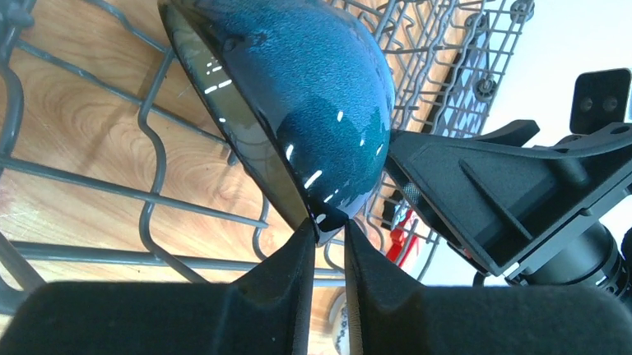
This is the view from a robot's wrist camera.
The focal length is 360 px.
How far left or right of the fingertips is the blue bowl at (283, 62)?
1.3 cm left
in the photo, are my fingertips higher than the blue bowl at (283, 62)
No
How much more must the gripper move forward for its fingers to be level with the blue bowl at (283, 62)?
Approximately 1.4 cm
